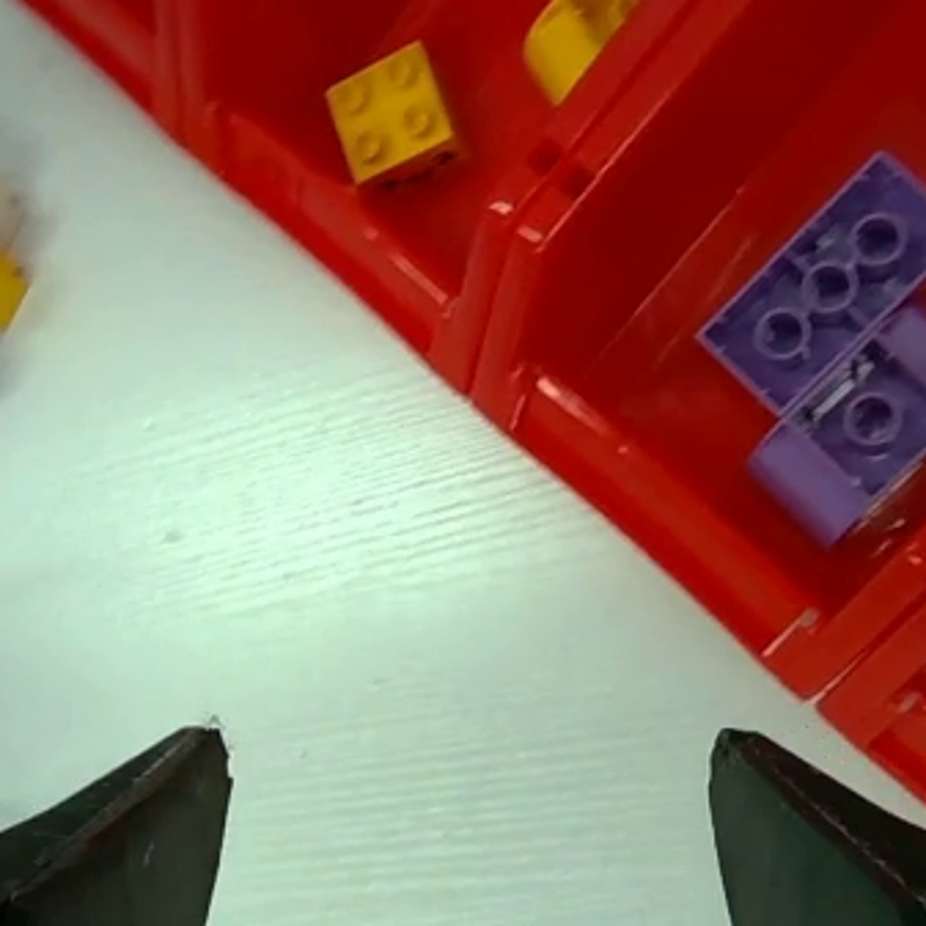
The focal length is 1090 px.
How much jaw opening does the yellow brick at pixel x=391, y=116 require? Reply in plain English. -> Looks like 1.2 in.
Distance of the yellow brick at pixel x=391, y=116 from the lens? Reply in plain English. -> 12.3 in or so.
